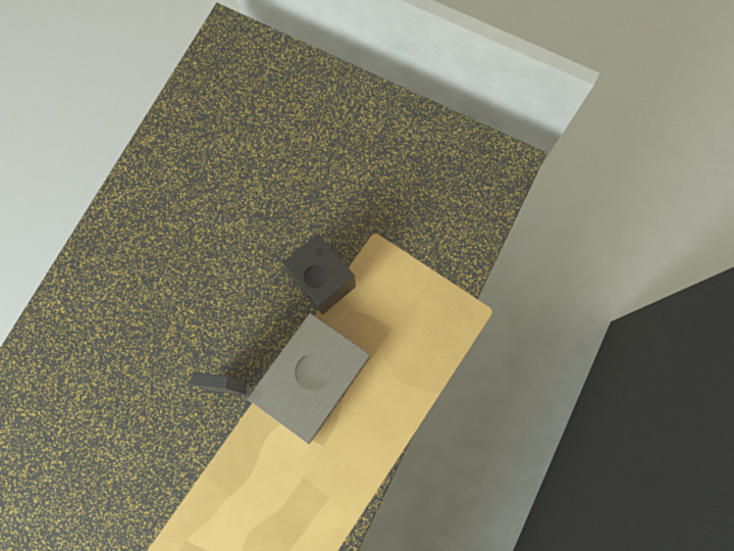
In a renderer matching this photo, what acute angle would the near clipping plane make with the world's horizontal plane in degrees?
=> 13
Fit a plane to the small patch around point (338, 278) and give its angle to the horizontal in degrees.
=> 1
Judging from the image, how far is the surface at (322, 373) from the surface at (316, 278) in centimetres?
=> 13
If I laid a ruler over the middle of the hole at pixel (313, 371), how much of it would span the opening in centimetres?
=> 5
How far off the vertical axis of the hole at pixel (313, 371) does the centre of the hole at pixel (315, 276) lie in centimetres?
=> 12
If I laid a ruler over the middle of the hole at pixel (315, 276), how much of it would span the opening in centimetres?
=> 3
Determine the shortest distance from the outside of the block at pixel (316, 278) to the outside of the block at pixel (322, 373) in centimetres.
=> 1
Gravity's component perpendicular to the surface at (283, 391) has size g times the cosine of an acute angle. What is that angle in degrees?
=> 0
